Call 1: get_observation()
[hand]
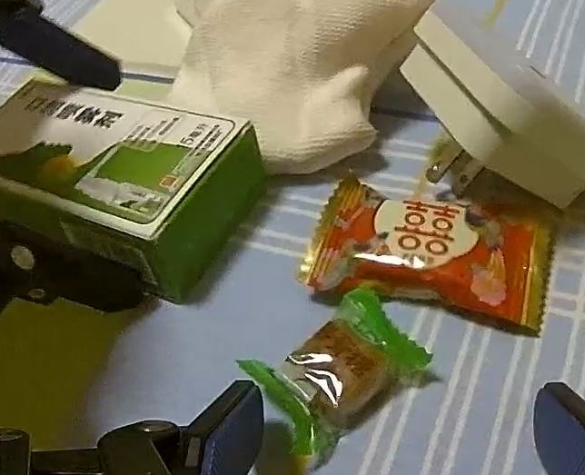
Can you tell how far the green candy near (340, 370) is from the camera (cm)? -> 16.9 cm
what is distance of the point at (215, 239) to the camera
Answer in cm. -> 21.7 cm
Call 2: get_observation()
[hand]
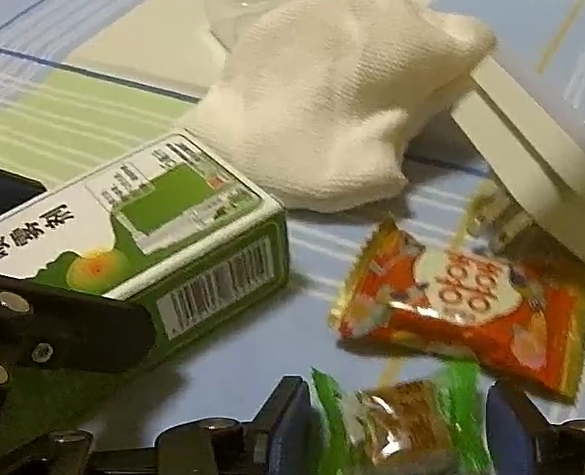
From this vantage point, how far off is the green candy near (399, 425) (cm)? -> 15.4 cm
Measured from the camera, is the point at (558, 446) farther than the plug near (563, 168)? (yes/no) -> No
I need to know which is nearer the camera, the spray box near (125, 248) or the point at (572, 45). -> The spray box near (125, 248)
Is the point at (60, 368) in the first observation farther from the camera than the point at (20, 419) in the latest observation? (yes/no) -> Yes
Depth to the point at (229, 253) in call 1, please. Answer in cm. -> 22.0 cm
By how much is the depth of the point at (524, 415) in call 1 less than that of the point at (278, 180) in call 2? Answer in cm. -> 6.0 cm
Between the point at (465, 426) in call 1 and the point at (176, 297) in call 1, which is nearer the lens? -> The point at (465, 426) in call 1
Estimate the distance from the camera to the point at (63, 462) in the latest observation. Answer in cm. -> 8.6 cm
